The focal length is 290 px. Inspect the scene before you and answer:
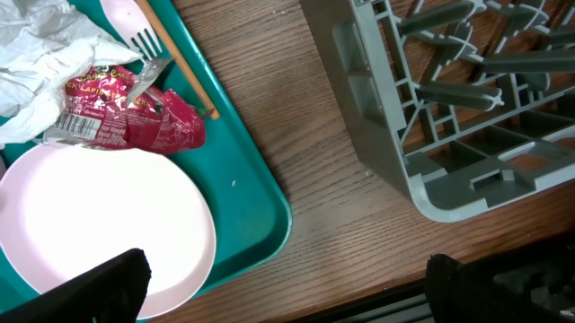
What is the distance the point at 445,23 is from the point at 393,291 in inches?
10.30

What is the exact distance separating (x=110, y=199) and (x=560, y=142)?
362mm

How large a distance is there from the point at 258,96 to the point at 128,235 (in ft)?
0.593

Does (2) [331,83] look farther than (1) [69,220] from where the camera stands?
No

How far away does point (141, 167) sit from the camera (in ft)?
0.837

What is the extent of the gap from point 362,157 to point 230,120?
0.116 metres

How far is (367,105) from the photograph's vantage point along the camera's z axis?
185mm

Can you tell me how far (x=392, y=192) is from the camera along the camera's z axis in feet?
0.920

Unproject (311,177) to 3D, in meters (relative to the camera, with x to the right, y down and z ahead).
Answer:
(0.021, 0.014, 0.272)

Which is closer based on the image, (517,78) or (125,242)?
(517,78)

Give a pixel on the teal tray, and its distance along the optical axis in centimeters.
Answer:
(256, 183), 26.8 centimeters

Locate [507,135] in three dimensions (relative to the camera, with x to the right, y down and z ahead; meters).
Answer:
(0.169, -0.020, 0.223)

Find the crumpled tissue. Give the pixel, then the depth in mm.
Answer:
(37, 62), 193 mm

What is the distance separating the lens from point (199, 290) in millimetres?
283

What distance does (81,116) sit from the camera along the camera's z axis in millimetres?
221

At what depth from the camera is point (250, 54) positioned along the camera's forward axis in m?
0.237

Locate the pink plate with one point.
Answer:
(99,223)

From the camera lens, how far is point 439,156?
0.830 feet

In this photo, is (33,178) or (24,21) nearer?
(24,21)

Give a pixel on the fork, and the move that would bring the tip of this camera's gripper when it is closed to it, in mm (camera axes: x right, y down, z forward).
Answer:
(135, 26), offset (-115, -137, 124)

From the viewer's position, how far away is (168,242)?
280 mm

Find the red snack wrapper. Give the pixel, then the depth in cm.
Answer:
[126, 113], 23.1 cm
